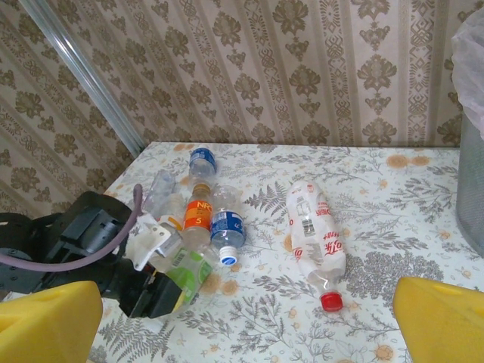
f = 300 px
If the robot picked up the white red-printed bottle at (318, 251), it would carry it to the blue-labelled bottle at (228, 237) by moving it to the left in the frame.
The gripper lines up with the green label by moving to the left.
